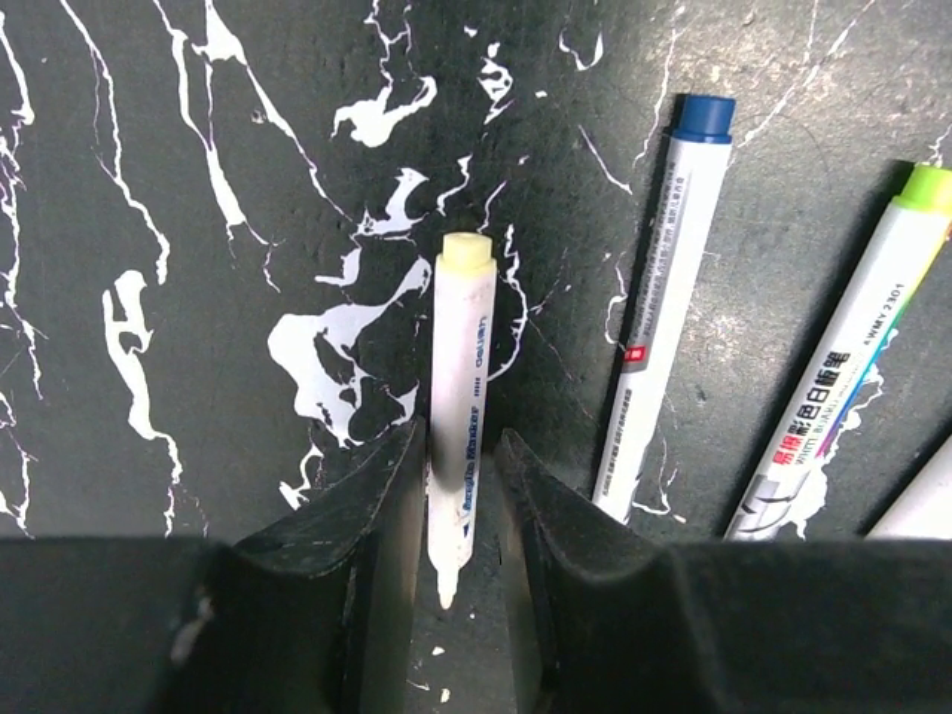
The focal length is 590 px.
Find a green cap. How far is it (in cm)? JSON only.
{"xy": [927, 194], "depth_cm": 10.3}
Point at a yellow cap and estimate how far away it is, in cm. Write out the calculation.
Location: (467, 252)
Edges: (442, 252), (491, 252)
Apparent size = 491 - 442 = 49 px
True size: about 1.0 cm
Distance = focal length * true size / apparent size = 590 * 1.0 / 49 = 12.0 cm
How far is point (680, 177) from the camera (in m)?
0.108
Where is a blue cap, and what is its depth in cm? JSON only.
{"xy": [705, 115], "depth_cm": 10.4}
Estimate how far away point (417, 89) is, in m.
0.116
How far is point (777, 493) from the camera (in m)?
0.135
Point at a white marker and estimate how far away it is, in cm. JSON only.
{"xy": [699, 152], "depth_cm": 10.5}
